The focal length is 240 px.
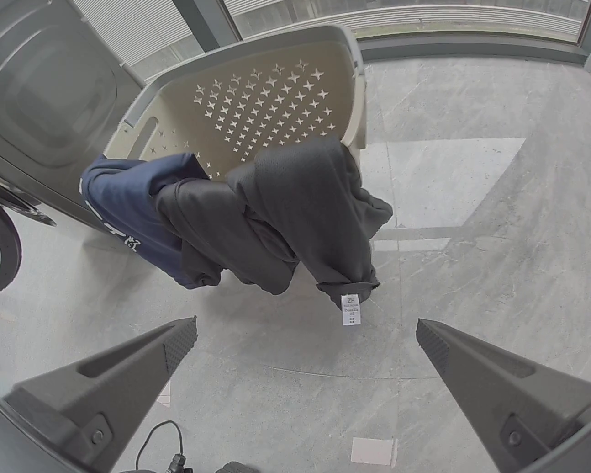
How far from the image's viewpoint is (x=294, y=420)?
1.360ft

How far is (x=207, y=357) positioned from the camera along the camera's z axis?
51.1 centimetres

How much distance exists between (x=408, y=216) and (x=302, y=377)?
39.4cm

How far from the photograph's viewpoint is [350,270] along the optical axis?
9.31 inches

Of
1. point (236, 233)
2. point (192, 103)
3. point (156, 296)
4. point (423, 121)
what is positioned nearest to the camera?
point (236, 233)

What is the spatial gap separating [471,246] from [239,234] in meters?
0.449

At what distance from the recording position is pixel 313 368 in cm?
44.0

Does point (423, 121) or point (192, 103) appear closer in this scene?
point (192, 103)

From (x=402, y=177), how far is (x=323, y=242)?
410 mm

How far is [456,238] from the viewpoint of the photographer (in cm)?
43.1

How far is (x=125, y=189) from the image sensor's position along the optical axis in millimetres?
237

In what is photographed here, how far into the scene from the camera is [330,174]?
156 millimetres

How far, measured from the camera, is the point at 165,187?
9.84 inches

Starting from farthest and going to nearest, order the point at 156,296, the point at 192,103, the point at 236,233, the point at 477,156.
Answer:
the point at 156,296 > the point at 477,156 > the point at 192,103 > the point at 236,233

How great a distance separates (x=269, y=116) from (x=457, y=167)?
447mm

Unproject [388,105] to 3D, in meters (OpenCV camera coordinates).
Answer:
(0.273, -0.376, 0.594)

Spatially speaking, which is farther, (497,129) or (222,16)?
(222,16)

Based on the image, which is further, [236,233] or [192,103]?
[192,103]

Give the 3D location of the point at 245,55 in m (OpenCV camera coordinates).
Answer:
(-0.082, -0.280, 0.300)

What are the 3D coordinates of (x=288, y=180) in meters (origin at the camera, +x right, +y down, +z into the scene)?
(-0.005, -0.039, 0.162)

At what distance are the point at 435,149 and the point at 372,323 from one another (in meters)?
0.435

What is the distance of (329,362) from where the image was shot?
0.435 metres

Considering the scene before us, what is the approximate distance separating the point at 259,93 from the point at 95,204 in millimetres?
318
